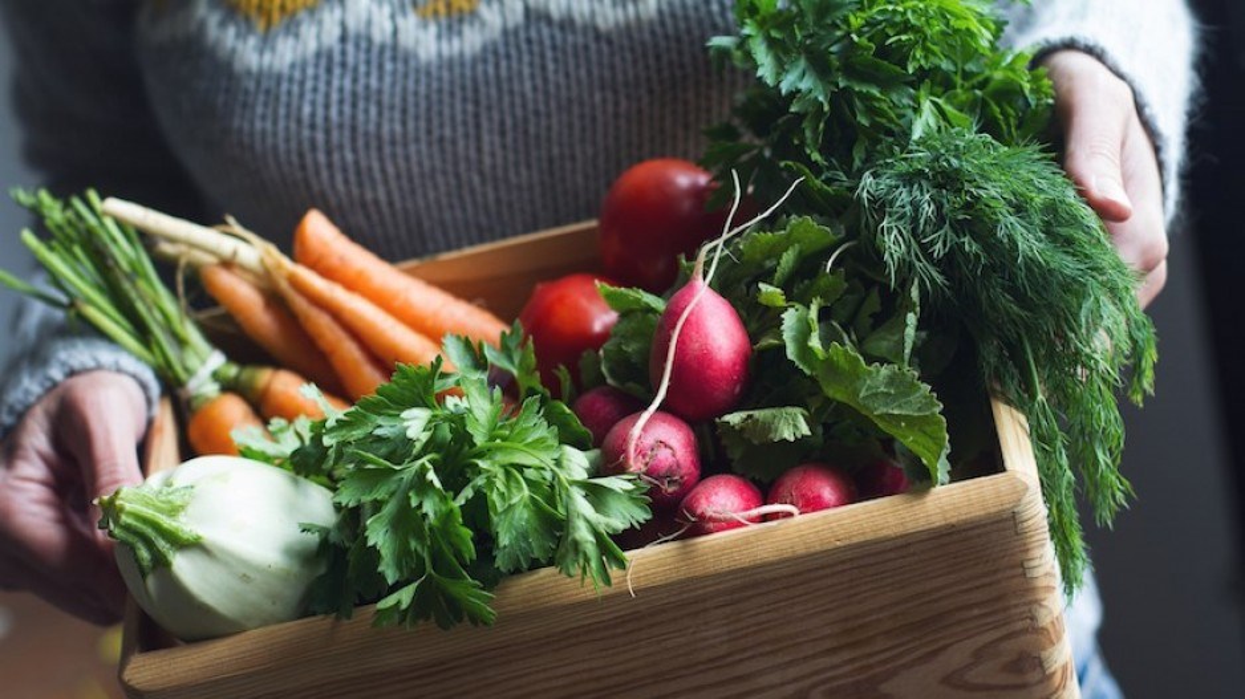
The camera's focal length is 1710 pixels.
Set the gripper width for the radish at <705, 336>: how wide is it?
I'd say 4.4 centimeters.
